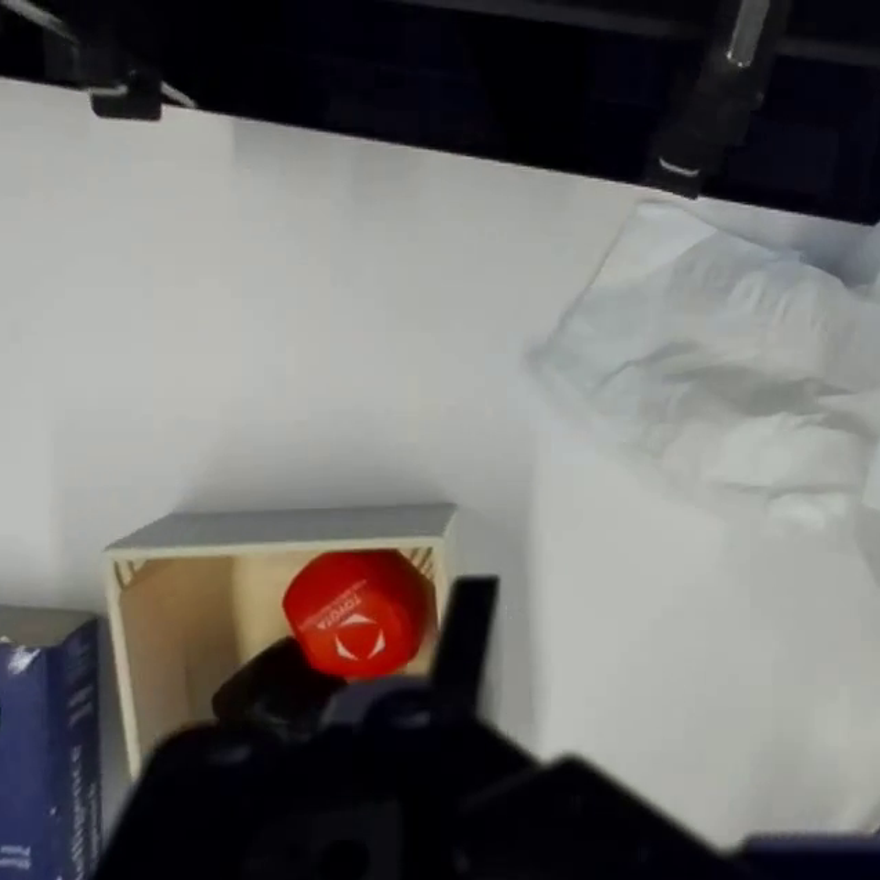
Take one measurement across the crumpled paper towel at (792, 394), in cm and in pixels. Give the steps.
Actual size ≈ 13.5 cm
Edges: (735, 508), (879, 224)
Apparent size = √((879 − 735)² + (508 − 224)²) = 318 px
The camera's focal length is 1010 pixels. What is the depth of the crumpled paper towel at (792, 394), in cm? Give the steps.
Distance from the camera = focal length × actual size ÷ apparent size = 1010 × 13.5 ÷ 318 = 42.9 cm
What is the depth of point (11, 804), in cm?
42.2
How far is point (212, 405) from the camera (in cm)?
44.1
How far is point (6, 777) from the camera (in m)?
0.419
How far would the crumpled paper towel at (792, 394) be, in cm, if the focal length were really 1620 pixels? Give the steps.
Distance from the camera = focal length × actual size ÷ apparent size = 1620 × 13.5 ÷ 318 = 68.8 cm
